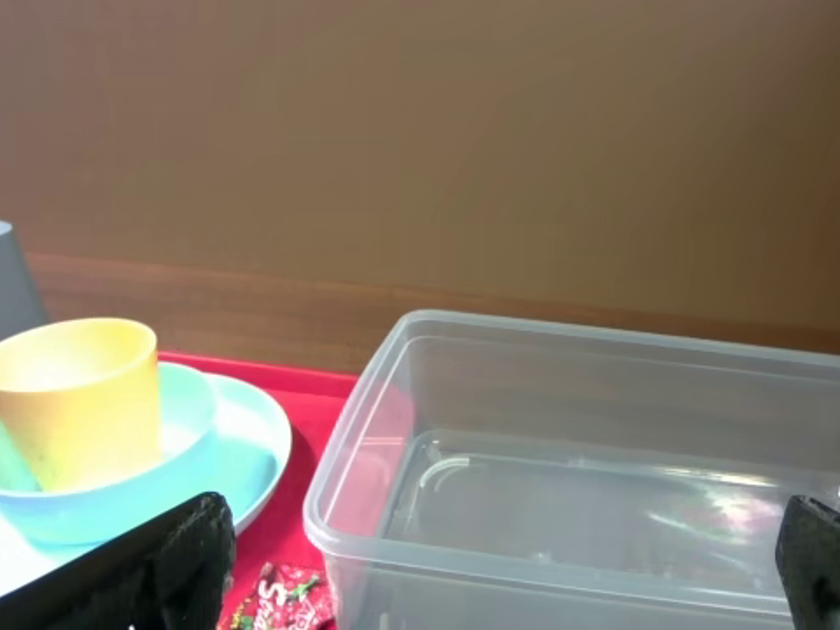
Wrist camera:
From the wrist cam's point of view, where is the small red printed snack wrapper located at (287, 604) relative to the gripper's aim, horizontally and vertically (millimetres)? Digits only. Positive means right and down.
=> -102, 161
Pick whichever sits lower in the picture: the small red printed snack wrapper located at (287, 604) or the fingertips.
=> the small red printed snack wrapper located at (287, 604)
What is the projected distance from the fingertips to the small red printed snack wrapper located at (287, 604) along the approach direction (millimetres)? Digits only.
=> 110
